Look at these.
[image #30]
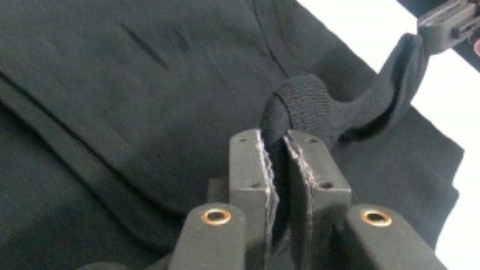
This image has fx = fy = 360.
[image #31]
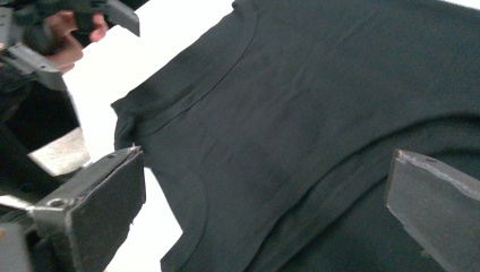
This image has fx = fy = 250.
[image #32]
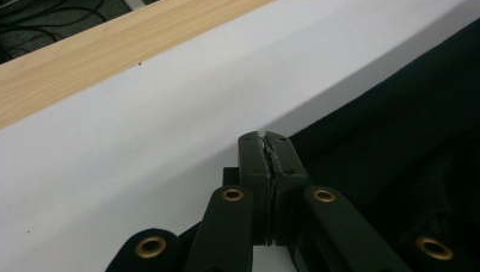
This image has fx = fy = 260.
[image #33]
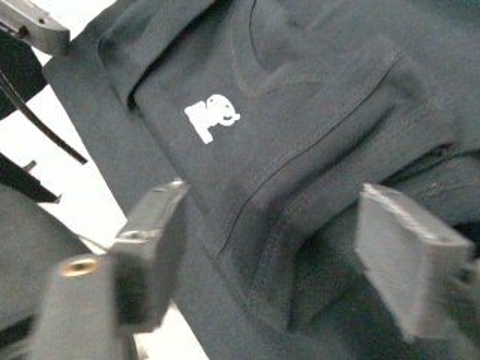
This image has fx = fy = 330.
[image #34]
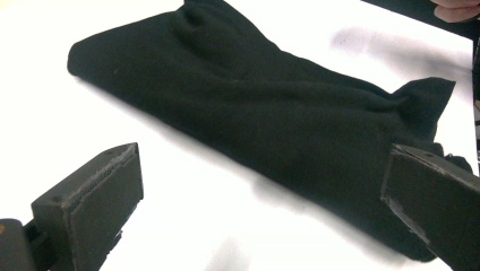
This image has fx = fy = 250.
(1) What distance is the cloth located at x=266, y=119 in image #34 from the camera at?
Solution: 21.7 cm
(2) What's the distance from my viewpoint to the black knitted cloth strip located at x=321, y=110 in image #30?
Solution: 16.1 cm
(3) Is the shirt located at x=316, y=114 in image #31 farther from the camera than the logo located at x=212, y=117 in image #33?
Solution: yep
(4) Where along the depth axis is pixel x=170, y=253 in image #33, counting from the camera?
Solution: 8.3 cm
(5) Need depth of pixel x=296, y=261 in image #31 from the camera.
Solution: 16.4 cm
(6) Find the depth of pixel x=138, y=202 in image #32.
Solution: 19.4 cm
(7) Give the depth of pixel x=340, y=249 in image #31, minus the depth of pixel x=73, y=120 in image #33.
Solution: -7.9 cm
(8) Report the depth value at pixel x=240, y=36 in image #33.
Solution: 18.6 cm
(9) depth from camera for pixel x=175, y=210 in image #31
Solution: 21.7 cm
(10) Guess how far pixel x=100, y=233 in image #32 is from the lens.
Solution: 18.4 cm
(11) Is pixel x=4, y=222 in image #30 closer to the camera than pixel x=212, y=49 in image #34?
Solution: yep
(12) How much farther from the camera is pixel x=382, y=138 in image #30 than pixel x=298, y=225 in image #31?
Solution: 12.2 cm
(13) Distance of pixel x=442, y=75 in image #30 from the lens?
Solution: 44.3 cm
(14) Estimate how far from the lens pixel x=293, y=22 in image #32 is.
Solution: 27.8 cm
